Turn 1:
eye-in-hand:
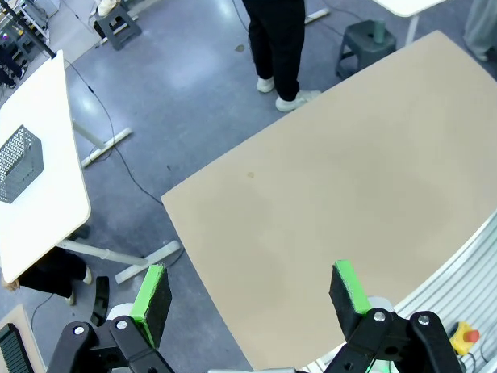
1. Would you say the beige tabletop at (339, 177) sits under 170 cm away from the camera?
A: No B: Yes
B
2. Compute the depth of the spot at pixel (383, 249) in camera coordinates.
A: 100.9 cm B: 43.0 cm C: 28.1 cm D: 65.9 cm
D
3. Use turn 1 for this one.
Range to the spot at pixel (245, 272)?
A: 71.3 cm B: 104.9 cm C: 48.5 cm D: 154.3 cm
A
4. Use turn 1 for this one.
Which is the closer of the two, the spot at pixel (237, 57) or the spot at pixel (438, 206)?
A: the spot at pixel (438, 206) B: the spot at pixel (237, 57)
A
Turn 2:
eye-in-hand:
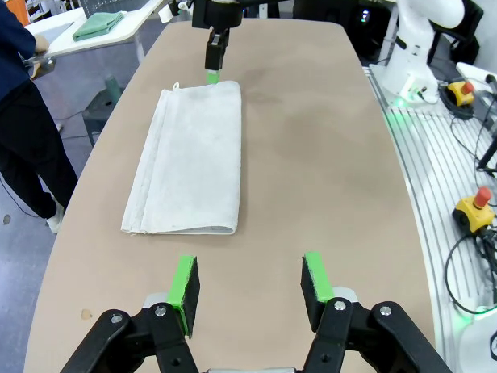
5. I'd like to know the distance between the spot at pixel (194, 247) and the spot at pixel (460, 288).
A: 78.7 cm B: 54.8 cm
B
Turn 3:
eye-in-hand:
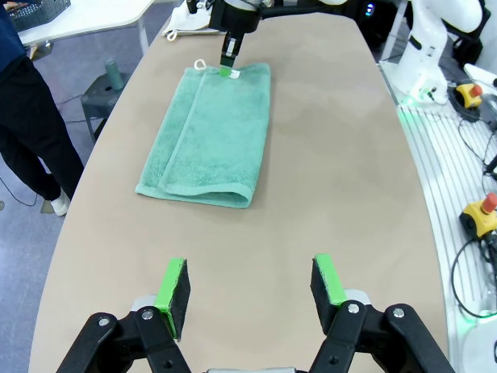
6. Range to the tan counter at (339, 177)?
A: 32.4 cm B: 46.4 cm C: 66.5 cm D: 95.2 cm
B
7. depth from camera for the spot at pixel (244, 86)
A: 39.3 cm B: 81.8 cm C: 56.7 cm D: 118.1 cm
C
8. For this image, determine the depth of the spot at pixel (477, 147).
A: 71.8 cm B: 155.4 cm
A
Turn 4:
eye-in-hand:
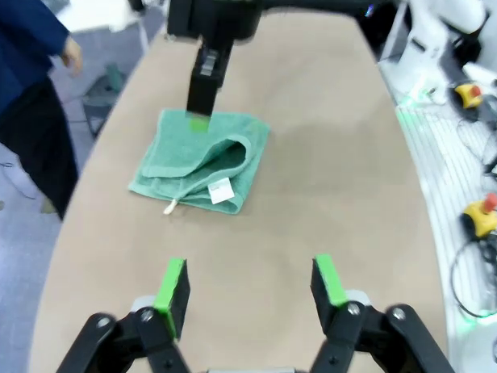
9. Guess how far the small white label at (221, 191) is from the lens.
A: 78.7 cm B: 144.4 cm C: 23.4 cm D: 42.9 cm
D
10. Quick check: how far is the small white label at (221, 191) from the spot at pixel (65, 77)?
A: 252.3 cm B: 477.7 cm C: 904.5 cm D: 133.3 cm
A
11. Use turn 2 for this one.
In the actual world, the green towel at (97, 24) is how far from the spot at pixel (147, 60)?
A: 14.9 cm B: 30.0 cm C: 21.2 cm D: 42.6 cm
D
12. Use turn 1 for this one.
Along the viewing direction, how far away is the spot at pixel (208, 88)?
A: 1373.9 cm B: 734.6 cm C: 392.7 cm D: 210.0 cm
D
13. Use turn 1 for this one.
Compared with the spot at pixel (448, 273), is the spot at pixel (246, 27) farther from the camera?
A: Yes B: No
A
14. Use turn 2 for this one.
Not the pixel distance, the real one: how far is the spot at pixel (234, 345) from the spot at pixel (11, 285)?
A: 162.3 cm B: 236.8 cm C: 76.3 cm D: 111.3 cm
A
